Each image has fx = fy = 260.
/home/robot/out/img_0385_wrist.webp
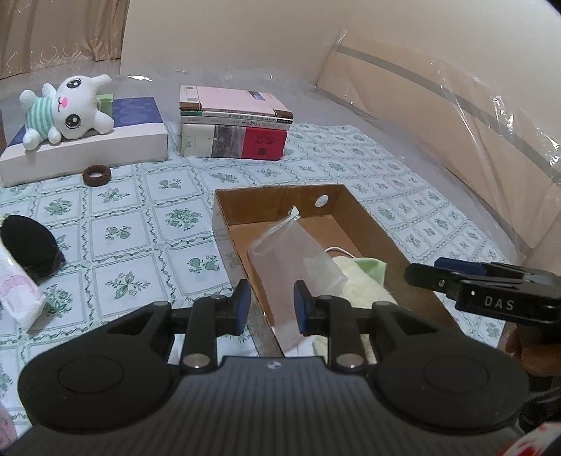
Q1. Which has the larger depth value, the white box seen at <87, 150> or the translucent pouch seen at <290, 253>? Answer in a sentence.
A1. The white box is the more distant one.

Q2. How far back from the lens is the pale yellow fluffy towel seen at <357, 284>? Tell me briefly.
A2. About 21.8 cm.

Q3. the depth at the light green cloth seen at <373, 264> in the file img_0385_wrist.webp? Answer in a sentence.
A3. The light green cloth seen at <373, 264> in the file img_0385_wrist.webp sits about 28.2 cm away.

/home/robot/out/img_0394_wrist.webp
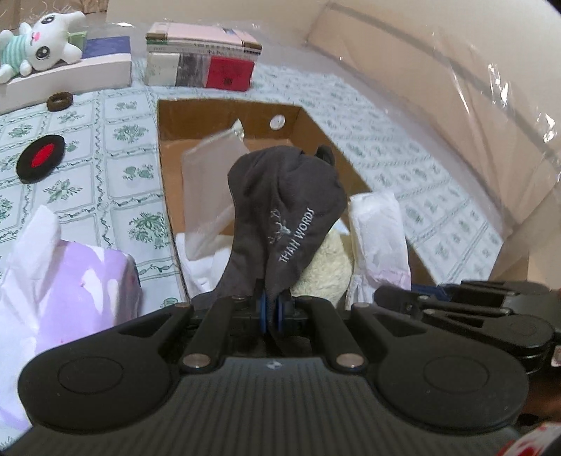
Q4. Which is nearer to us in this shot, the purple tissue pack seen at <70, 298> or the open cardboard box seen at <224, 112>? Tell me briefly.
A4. The purple tissue pack, I think.

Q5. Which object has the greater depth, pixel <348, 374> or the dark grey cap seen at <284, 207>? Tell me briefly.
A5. The dark grey cap seen at <284, 207>.

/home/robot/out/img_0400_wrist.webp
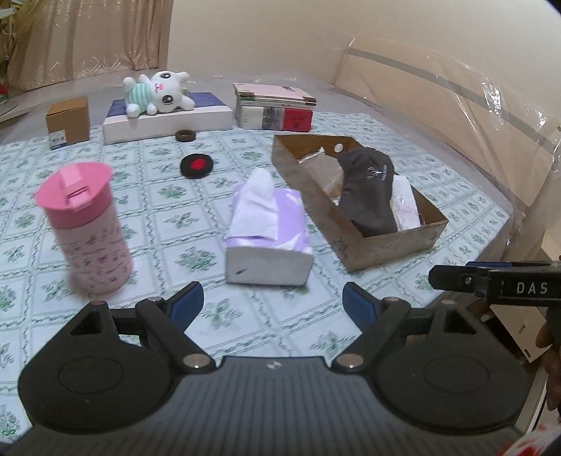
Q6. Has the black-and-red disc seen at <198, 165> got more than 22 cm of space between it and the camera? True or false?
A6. true

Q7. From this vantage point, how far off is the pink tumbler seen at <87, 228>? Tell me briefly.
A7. Roughly 21.3 cm.

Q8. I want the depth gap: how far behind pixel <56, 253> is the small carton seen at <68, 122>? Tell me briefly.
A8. 21.2 cm farther.

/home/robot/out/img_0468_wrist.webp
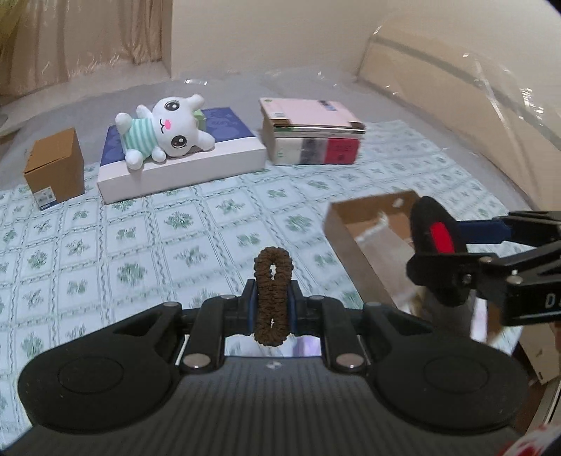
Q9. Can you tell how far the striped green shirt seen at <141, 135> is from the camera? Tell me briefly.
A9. Looks like 42.4 cm.

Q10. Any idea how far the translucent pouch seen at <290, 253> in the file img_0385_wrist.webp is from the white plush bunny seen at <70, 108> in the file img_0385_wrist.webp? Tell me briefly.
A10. Approximately 42.5 cm.

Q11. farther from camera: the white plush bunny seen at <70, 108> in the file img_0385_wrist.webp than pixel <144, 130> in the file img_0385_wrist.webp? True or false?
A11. false

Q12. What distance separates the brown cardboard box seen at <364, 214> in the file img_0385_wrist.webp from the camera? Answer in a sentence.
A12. I'd estimate 37.7 cm.

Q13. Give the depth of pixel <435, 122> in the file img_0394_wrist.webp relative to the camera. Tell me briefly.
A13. Looks like 93.1 cm.

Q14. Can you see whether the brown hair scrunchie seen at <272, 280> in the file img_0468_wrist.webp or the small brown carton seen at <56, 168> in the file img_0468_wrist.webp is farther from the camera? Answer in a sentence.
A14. The small brown carton is farther.

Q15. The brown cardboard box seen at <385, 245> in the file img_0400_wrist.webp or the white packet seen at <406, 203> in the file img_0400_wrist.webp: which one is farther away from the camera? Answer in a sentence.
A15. It would be the white packet.

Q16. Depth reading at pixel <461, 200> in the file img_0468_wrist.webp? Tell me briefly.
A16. Roughly 62.8 cm from the viewpoint.

